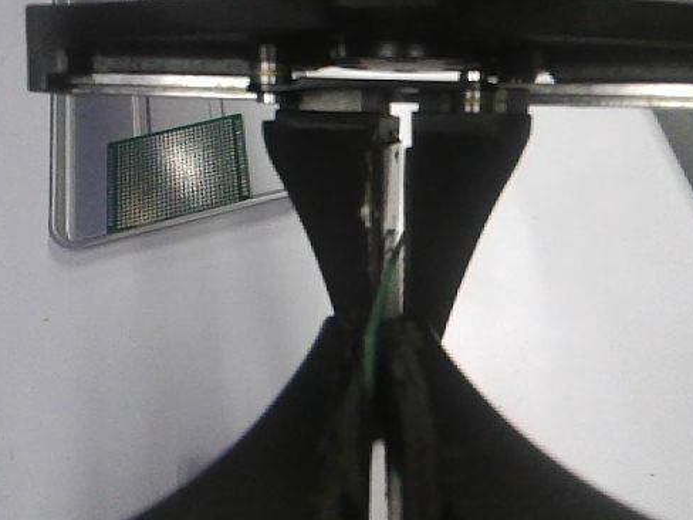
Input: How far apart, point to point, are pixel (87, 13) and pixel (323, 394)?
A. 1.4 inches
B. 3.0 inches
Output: B.
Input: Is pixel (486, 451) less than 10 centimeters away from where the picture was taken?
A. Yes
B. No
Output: A.
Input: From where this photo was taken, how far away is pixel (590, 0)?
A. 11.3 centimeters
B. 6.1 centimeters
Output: A.
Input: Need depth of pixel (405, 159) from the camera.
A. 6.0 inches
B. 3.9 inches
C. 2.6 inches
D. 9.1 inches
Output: A.
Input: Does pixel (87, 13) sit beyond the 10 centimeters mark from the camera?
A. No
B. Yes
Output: B.
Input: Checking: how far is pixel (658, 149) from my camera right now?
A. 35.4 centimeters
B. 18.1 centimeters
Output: A.
